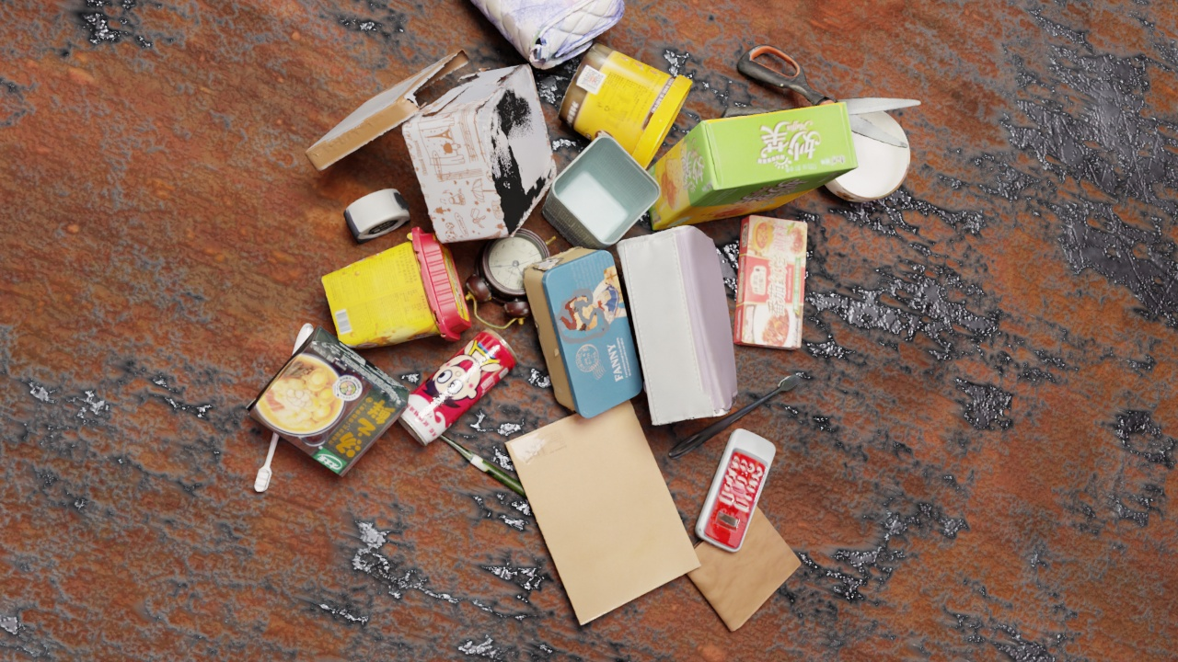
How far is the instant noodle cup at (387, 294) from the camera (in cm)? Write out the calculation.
Edges: (332, 319), (459, 279)
Real size ≈ 13.8 cm
Apparent size = √((459 − 332)² + (319 − 279)²) = 133 px
Focal length ≈ 840 px
Depth = focal length × real size / apparent size = 840 × 13.8 / 133 = 87.2 cm
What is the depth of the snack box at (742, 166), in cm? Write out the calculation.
Edges: (655, 179), (854, 144)
Real size ≈ 21.5 cm
Apparent size = √((854 − 655)² + (179 − 144)²) = 202 px
Depth = focal length × real size / apparent size = 840 × 21.5 / 202 = 89.4 cm
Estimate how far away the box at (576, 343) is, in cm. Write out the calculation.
Edges: (562, 252), (606, 411)
Real size ≈ 17.6 cm
Apparent size = √((606 − 562)² + (411 − 252)²) = 165 px
Depth = focal length × real size / apparent size = 840 × 17.6 / 165 = 89.6 cm
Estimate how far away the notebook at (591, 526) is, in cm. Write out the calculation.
Edges: (565, 417), (641, 596)
Real size ≈ 21.3 cm
Apparent size = √((641 − 565)² + (596 − 417)²) = 194 px
Depth = focal length × real size / apparent size = 840 × 21.3 / 194 = 92.2 cm
